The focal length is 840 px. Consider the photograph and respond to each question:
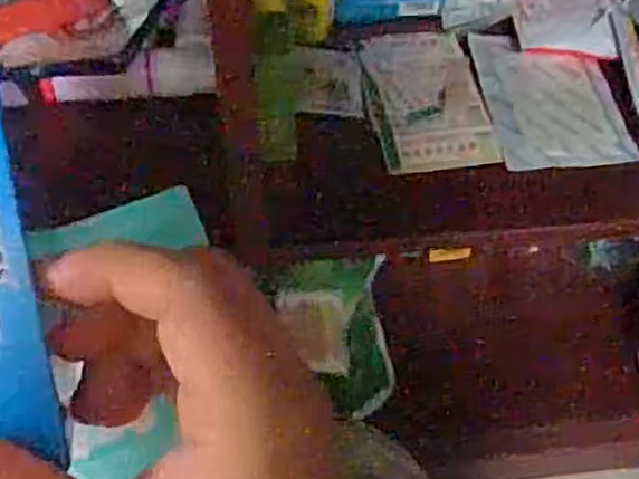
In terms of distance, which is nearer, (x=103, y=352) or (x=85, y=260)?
(x=85, y=260)

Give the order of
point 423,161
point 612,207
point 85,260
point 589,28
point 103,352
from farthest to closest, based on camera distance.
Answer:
point 612,207
point 589,28
point 423,161
point 103,352
point 85,260

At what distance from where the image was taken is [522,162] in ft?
1.930

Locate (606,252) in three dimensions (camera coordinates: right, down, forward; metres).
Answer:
(0.251, 0.012, 0.716)

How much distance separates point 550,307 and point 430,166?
10.00 inches

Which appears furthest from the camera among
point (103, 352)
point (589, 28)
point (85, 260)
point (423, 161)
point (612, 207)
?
point (612, 207)

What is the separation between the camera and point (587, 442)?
2.564ft

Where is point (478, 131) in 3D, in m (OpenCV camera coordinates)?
(0.115, -0.078, 0.596)

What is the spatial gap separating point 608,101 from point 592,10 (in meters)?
0.076

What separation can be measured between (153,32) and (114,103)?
5.6 centimetres

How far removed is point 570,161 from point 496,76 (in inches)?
3.73

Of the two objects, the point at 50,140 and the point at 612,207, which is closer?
the point at 50,140

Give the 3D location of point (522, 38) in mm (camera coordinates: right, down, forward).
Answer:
(160, -158, 648)

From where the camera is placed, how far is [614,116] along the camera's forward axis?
61.1 centimetres

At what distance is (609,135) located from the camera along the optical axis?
23.57 inches

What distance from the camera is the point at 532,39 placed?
0.647 m

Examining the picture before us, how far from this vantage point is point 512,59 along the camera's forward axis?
2.118 feet

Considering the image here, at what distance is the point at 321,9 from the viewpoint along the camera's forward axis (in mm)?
641

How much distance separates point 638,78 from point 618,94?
23 millimetres

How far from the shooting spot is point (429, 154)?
0.583 meters

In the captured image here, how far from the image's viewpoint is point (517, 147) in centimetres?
59.6

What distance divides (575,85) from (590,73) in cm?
1.7

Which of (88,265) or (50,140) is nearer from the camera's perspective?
(88,265)
